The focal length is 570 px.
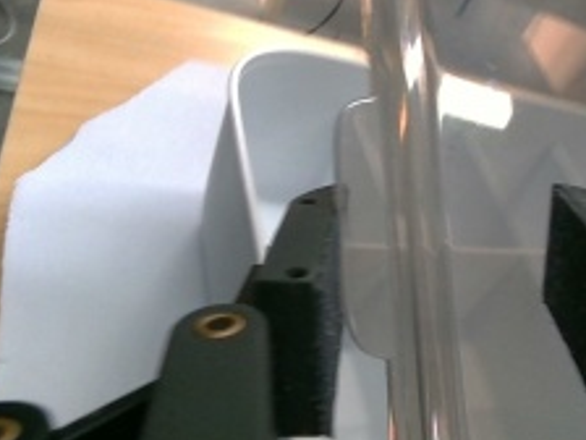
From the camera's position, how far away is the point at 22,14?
133.5cm

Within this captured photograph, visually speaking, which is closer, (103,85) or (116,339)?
(116,339)

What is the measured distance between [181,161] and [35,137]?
0.069 metres

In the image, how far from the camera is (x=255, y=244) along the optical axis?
16.3cm

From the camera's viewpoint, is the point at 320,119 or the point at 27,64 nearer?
the point at 320,119

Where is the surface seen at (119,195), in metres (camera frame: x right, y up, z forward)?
(-0.072, 0.010, 0.257)

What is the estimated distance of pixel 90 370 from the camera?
20.6 centimetres

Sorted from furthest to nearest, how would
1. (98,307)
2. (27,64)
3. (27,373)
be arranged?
(27,64)
(98,307)
(27,373)

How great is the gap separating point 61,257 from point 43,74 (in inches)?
5.21

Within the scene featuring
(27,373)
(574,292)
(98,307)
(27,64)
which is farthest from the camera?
(27,64)

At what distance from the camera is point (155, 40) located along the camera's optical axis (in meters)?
0.366

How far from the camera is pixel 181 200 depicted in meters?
0.265

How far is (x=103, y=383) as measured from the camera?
204 millimetres

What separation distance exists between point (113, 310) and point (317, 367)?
16.0 centimetres

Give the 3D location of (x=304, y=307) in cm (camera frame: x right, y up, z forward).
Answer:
(0.2, -1.2, 7.8)

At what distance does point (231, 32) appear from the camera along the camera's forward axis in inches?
15.37

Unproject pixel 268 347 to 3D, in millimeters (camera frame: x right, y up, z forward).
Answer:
(-3, -15, 70)

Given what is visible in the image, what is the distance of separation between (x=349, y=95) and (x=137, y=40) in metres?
0.171

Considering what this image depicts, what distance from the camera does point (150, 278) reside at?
235mm

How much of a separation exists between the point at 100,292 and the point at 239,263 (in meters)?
0.072

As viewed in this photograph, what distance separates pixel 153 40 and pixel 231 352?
0.330m

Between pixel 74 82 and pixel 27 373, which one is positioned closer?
pixel 27 373

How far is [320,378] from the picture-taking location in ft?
0.261
